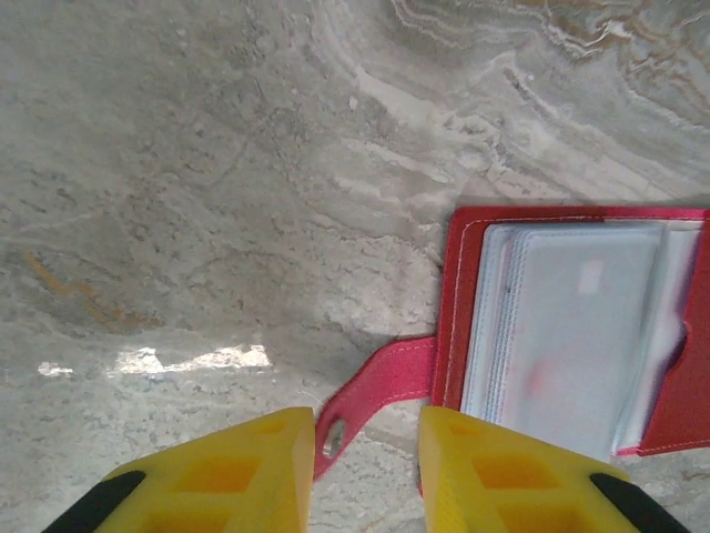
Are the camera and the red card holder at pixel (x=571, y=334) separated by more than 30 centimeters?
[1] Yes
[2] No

[2]

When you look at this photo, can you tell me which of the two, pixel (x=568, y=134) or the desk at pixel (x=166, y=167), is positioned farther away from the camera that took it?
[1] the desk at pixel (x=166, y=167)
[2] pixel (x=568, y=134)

[2]

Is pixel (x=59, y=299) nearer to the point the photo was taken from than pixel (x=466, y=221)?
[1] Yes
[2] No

[1]

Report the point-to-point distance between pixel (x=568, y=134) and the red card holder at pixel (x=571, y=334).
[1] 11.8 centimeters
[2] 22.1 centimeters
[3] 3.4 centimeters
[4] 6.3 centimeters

[4]

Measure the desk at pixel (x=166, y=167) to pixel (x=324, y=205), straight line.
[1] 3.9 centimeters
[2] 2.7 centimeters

[1]

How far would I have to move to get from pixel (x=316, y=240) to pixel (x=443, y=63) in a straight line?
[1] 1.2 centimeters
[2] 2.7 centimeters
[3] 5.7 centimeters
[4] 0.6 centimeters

[3]

